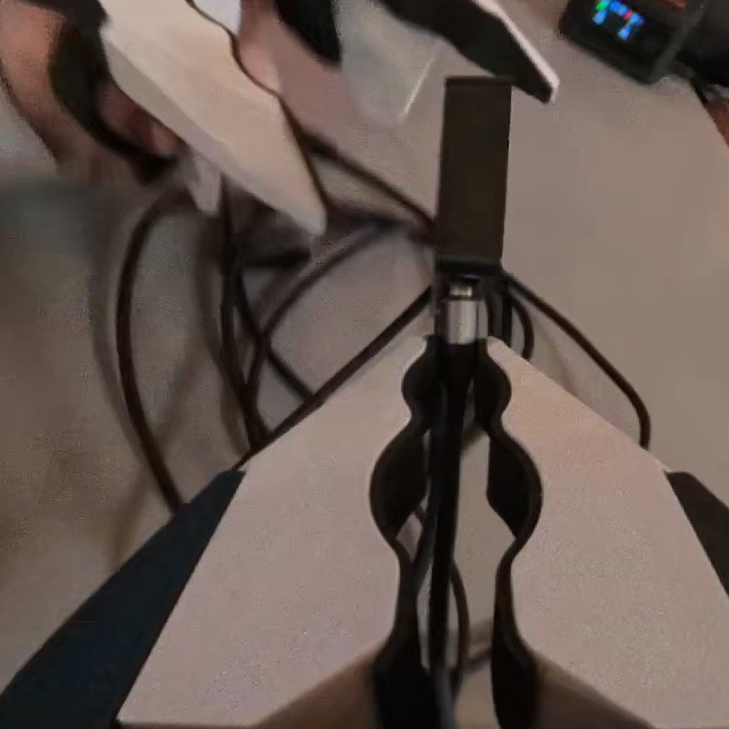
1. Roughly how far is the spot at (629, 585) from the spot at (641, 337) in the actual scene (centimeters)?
29.4 cm
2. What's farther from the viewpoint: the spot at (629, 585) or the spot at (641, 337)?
the spot at (641, 337)
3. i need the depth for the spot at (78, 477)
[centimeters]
25.9 cm
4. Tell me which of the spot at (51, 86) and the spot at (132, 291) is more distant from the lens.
the spot at (132, 291)
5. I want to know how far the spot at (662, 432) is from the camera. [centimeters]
31.7 cm
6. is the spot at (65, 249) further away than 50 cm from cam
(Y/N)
N
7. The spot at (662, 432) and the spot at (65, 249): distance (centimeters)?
27.7 cm
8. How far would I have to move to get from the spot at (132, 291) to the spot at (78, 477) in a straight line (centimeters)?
7.5 cm
